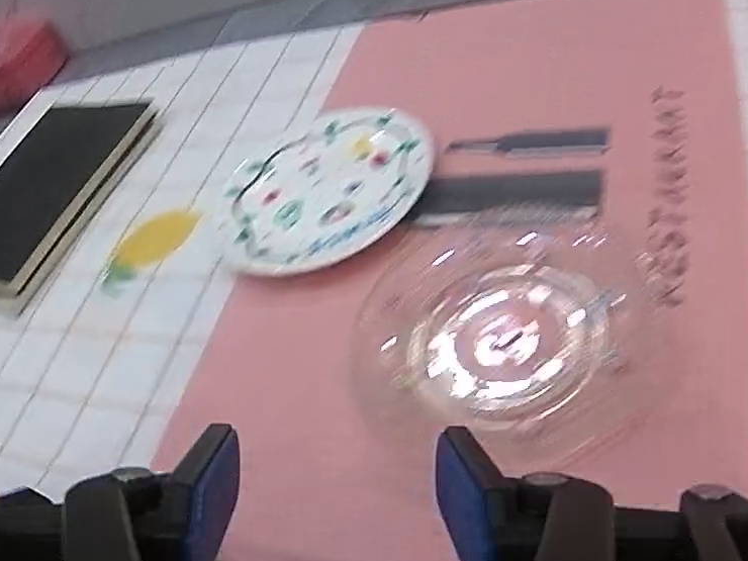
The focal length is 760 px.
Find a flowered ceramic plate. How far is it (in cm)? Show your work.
Position in the image: (309, 204)
Endpoints: (223, 252), (425, 134)
Apparent size = sqrt((425 - 223)^2 + (252 - 134)^2) = 234 px
Real size ≈ 14.6 cm
Depth = focal length * real size / apparent size = 760 * 14.6 / 234 = 47.4 cm
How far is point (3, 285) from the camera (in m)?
0.525
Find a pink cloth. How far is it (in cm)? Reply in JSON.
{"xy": [338, 528], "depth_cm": 32.4}
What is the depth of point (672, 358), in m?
0.316
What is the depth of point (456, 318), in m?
0.378
